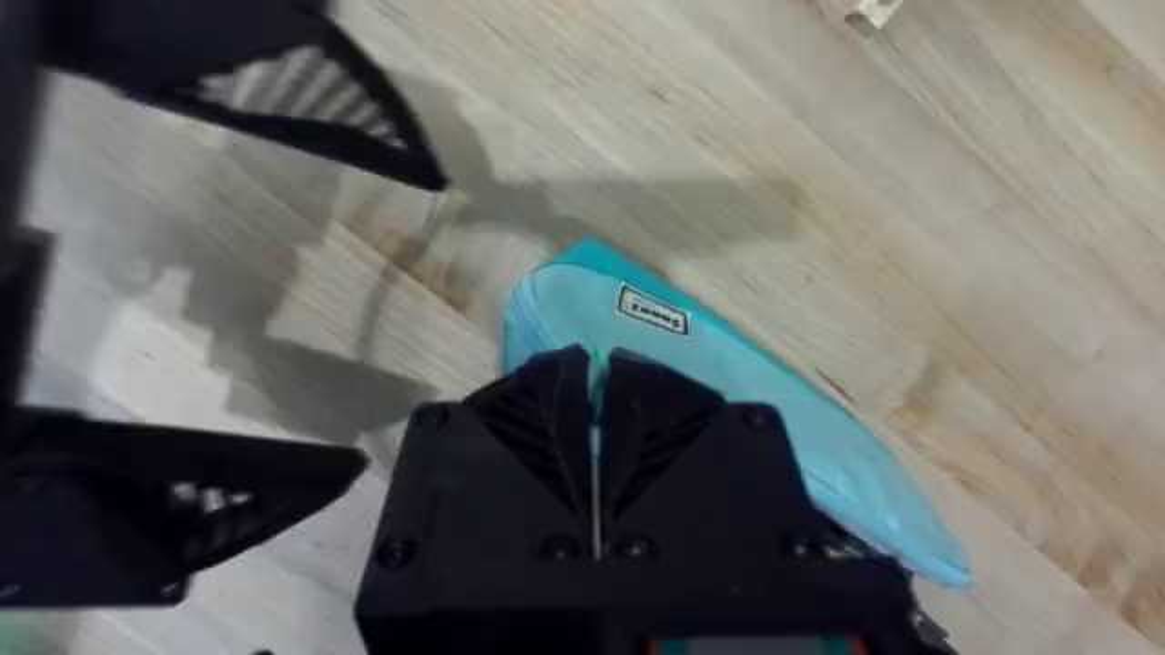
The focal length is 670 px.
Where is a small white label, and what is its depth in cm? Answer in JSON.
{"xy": [641, 308], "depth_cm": 27.4}
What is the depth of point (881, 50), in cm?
33.3
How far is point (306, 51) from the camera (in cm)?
16.9
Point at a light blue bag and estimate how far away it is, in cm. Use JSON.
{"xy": [588, 301], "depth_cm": 26.1}
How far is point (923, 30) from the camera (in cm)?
33.3
